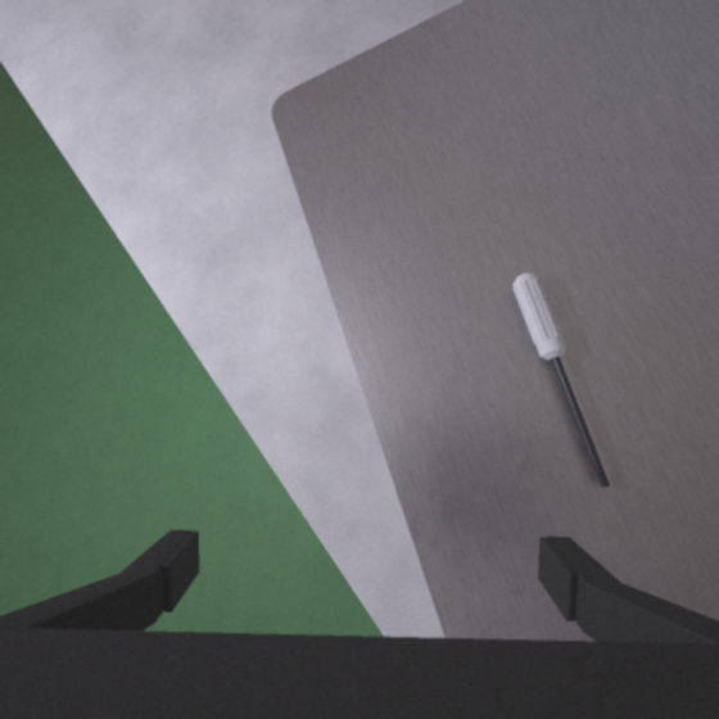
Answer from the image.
- Distance from the screwdriver at pixel (552, 352) to the spot at (60, 331)? Reply in plain English.
- The actual distance between the spot at (60, 331) and the screwdriver at pixel (552, 352) is close to 49.5 inches.
- Is the screwdriver at pixel (552, 352) more in the foreground than the spot at (181, 618)?
- yes
- Determine the distance from the spot at (227, 99) to the spot at (428, 253). Reply in plain English.
- Taking depth into account, the spot at (227, 99) and the spot at (428, 253) are 8.2 inches apart.
- Taking the spot at (428, 253) as the reference, how far behind it is the spot at (153, 387) in depth? Reply in plain English.
- Along the optical axis, the spot at (153, 387) is offset behind the spot at (428, 253) by 29.2 inches.
